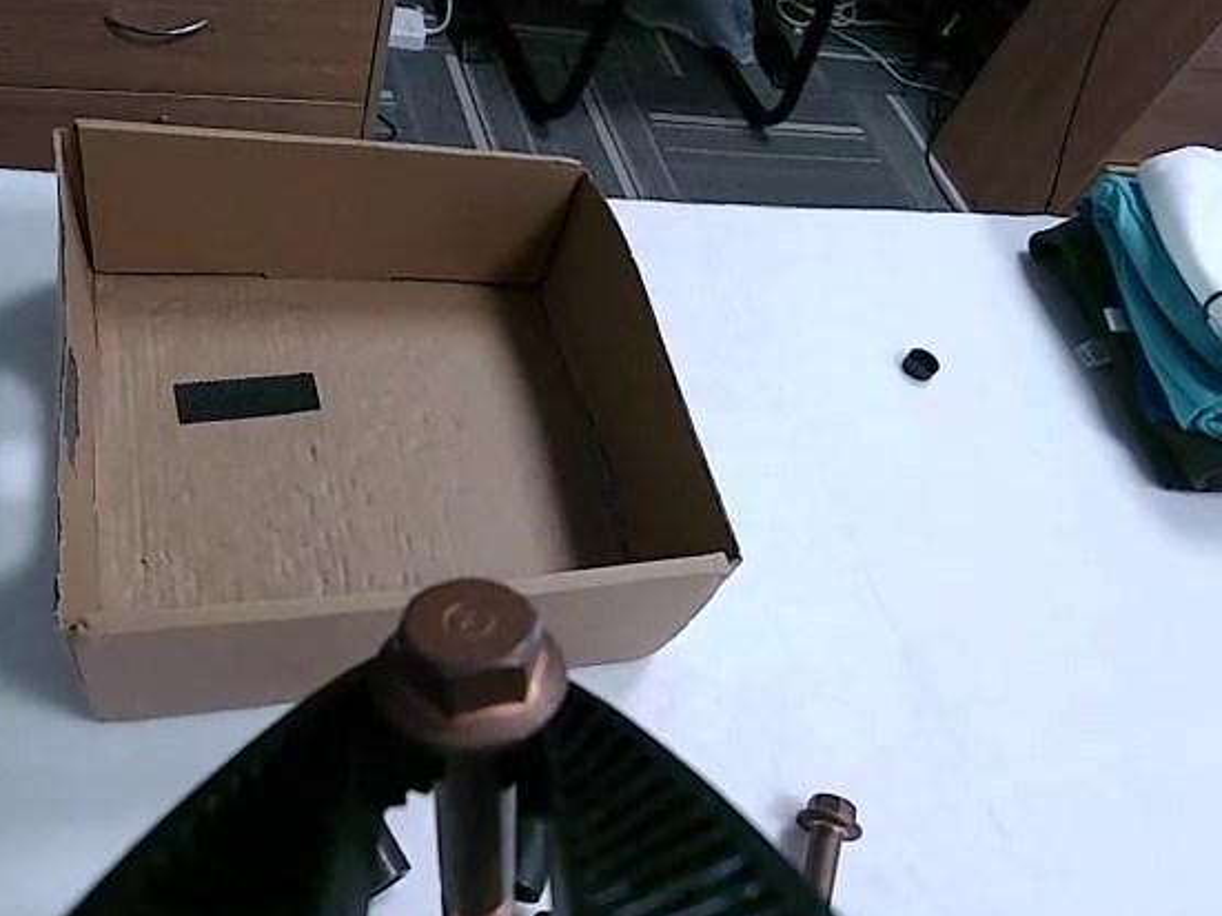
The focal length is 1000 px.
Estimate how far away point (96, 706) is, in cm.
28.1
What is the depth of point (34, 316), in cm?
36.0
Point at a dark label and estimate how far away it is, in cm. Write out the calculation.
Position in the image: (247, 398)
Edges: (176, 404), (318, 392)
Size in pixels = √((318 - 176)² + (404 - 392)²) = 143 px
Physical size ≈ 5.0 cm
Distance = focal length · physical size / size in pixels = 1000 · 5.0 / 143 = 35.0 cm
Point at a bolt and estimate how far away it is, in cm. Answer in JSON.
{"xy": [475, 642], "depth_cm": 11.3}
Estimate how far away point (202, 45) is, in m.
1.089
